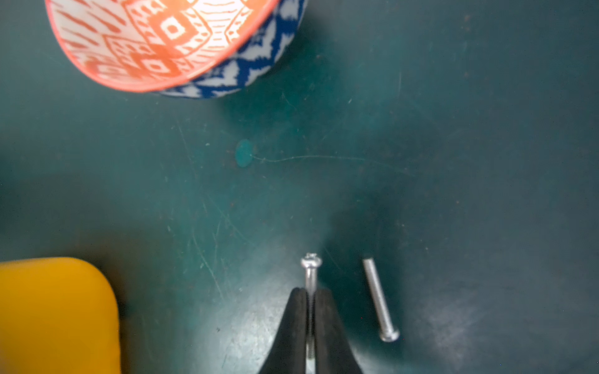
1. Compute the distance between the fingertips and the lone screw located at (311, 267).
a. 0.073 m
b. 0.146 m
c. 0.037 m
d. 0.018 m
d
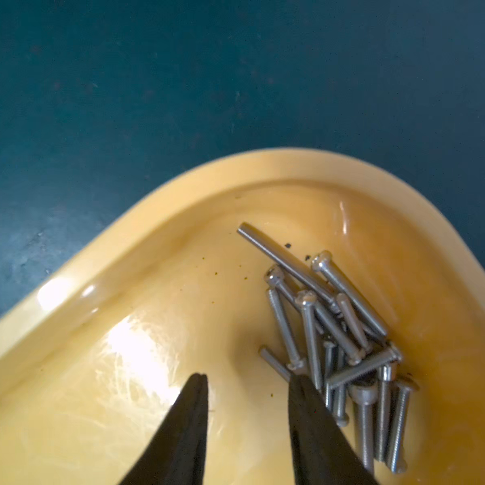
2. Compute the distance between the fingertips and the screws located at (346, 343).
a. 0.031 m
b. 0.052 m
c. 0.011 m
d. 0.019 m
b
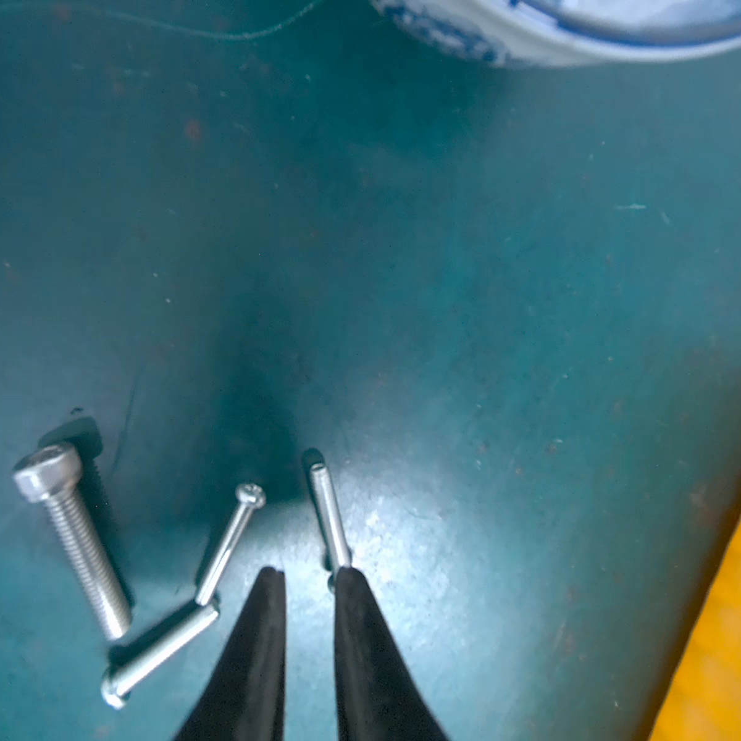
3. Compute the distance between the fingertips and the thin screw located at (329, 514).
0.020 m
